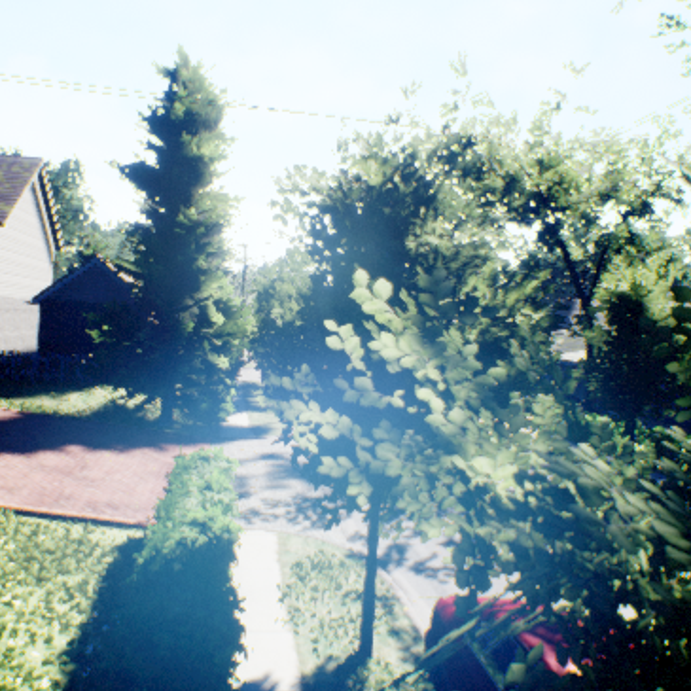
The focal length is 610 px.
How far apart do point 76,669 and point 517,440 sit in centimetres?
773

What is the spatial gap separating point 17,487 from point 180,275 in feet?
34.6

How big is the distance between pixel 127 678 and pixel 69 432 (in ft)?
53.5

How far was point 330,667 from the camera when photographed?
822 cm

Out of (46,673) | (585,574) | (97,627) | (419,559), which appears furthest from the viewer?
(419,559)

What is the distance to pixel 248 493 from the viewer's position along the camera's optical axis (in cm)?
1605

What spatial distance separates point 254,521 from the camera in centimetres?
1382

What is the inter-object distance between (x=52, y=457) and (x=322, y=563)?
9140 mm

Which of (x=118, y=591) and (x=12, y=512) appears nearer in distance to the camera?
(x=118, y=591)

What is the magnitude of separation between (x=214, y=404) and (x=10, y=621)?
17384 mm

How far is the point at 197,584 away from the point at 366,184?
587 centimetres

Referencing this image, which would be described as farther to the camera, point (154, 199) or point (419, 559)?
point (154, 199)

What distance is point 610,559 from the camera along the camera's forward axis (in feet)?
6.66

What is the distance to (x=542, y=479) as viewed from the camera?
824 millimetres

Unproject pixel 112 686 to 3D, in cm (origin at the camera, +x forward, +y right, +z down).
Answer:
(492, -193, 280)

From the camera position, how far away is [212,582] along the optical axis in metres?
6.46

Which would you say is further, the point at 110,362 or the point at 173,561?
the point at 110,362

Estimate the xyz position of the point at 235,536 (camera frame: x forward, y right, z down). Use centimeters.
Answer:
(802, -149, 253)

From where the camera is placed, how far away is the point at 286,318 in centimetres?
871

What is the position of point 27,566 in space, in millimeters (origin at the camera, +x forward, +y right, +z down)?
(9664, -5262, 3640)

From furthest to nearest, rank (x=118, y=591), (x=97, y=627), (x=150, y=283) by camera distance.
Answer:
(x=150, y=283), (x=118, y=591), (x=97, y=627)

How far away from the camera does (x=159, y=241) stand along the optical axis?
2141 cm

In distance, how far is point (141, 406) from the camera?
24.3m
